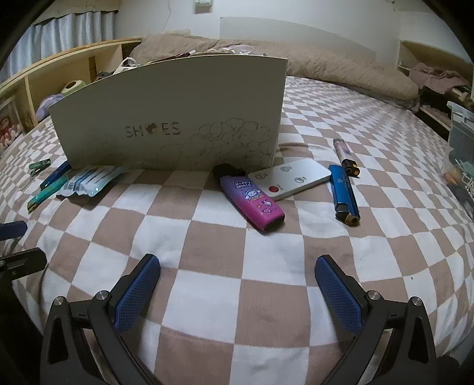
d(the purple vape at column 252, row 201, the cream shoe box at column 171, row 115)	0.104m
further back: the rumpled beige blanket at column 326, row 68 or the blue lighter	the rumpled beige blanket
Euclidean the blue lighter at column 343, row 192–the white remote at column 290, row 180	0.051m
